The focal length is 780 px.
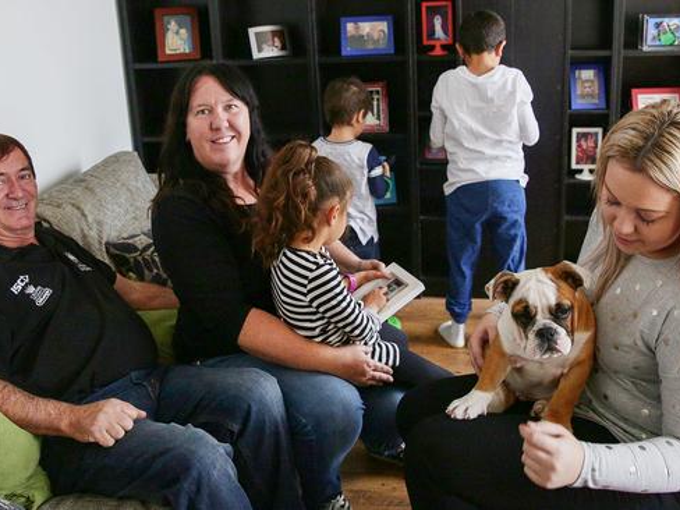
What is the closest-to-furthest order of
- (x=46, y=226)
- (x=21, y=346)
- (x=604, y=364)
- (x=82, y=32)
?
(x=604, y=364) < (x=21, y=346) < (x=46, y=226) < (x=82, y=32)

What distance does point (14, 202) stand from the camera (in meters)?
1.89

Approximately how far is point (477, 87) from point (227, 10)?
1.41 meters

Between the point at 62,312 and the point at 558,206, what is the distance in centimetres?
245

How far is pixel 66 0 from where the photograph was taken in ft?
10.5

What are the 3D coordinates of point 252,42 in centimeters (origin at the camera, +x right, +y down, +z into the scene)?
(-42, -102, 376)

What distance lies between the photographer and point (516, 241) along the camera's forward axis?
3261mm

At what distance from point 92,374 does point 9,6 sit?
153cm

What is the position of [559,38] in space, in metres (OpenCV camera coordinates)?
(0.98, -0.97, 3.42)

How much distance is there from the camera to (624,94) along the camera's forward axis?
3810 mm

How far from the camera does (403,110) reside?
12.8 feet

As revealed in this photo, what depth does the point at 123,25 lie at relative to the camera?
3754 millimetres

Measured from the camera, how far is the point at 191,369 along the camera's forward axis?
197cm

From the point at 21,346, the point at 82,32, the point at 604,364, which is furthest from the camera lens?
the point at 82,32

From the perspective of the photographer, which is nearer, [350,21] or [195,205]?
[195,205]

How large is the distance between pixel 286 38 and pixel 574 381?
2831 millimetres

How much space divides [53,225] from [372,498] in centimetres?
124

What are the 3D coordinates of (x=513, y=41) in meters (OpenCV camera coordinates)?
(0.78, -0.96, 3.45)

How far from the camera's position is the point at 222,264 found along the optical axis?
6.35 feet

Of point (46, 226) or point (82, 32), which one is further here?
point (82, 32)

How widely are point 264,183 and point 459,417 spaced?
0.77m

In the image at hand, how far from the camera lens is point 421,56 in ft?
11.8
